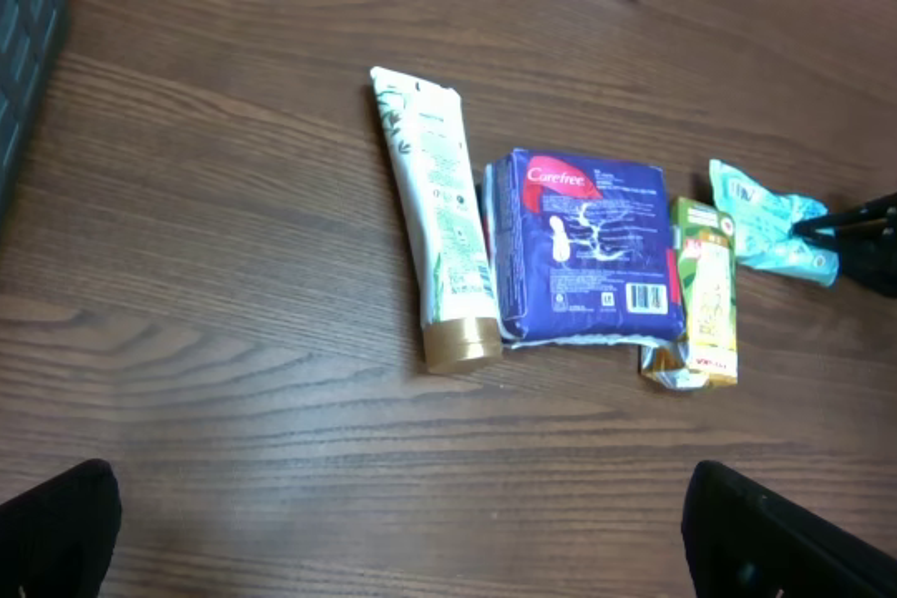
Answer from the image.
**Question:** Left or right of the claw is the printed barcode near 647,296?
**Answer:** right

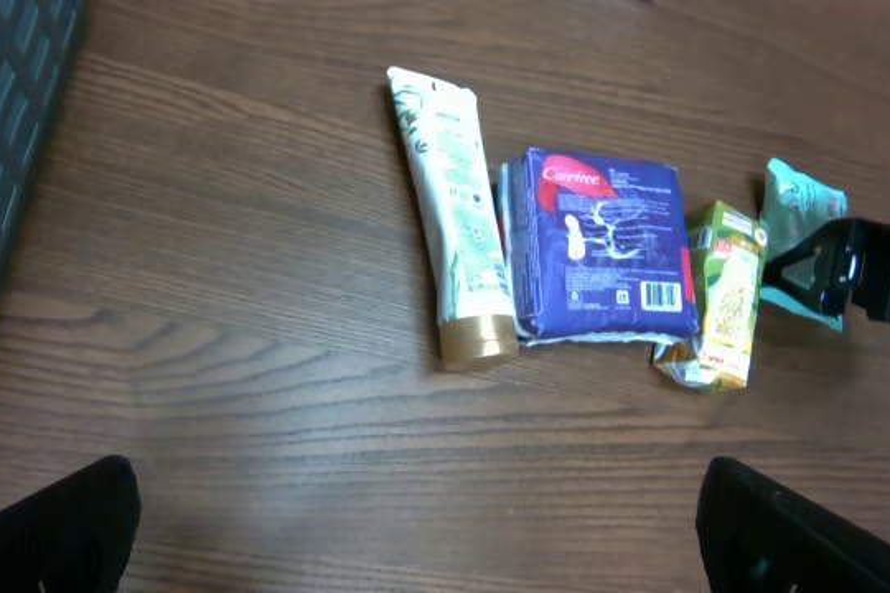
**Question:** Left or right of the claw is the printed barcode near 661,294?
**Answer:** right

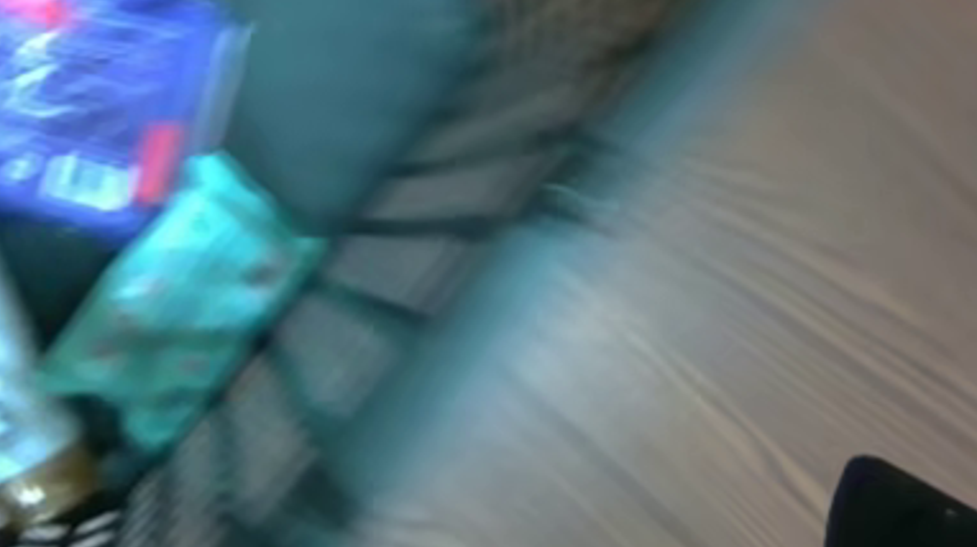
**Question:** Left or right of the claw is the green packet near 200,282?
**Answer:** left

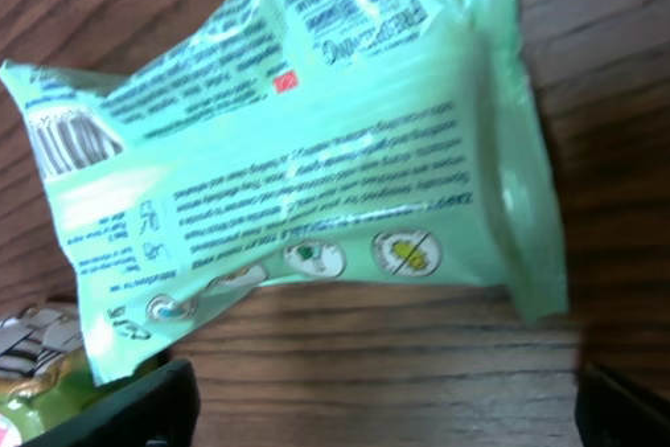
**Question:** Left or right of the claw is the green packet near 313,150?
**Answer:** left

